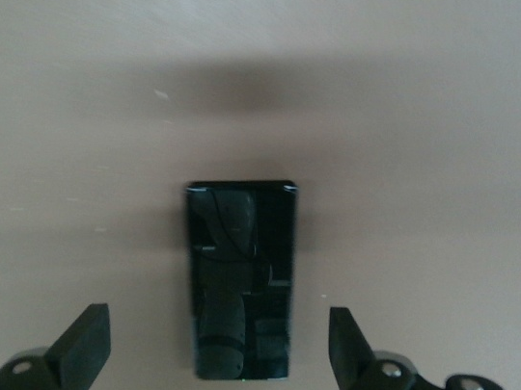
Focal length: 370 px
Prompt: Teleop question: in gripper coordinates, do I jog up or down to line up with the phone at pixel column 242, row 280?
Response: Down

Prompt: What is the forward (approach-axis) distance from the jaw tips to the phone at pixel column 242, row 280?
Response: 90 mm

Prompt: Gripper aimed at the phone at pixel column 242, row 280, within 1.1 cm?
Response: No

